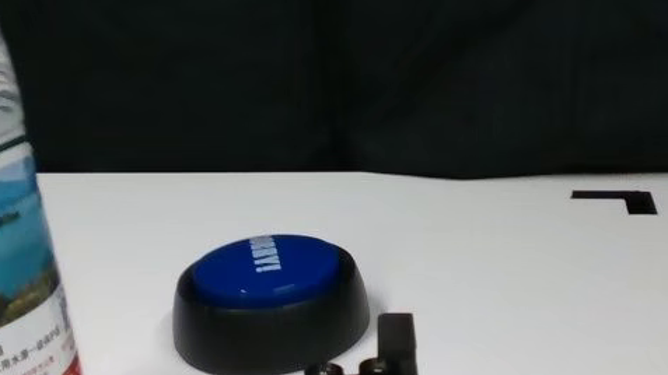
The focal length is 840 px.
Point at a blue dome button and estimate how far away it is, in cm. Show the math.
Location: (259, 272)
Opposite edges: (192, 272), (338, 272)
Apparent size = 338 - 192 = 146 px
Actual size ~ 6.4 cm
Distance from the camera = focal length * actual size / apparent size = 840 * 6.4 / 146 = 36.8 cm
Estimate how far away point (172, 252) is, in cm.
48.4
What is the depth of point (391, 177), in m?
0.59
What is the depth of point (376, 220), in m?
0.51
